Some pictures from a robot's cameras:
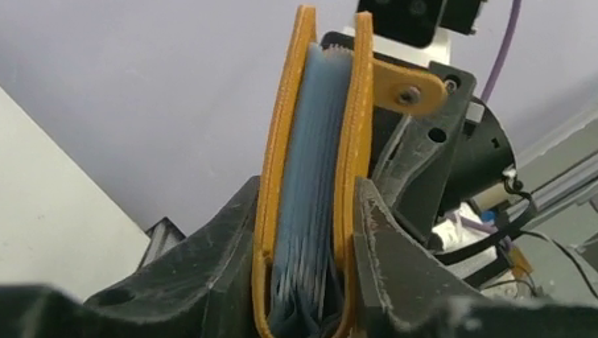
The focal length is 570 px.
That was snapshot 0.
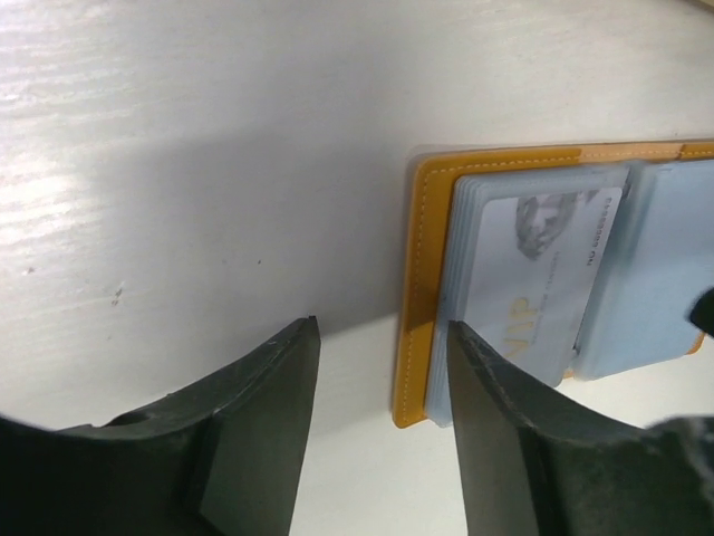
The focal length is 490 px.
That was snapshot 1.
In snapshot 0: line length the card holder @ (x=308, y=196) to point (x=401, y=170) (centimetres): 10.6
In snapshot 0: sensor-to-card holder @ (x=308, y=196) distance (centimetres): 12.4
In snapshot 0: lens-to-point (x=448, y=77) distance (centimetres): 24.9
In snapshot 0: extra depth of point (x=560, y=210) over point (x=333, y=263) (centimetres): 68.2
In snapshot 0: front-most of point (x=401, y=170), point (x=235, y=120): point (x=401, y=170)
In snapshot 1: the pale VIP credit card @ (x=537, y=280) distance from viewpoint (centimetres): 15.6
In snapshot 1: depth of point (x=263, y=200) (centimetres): 12.9
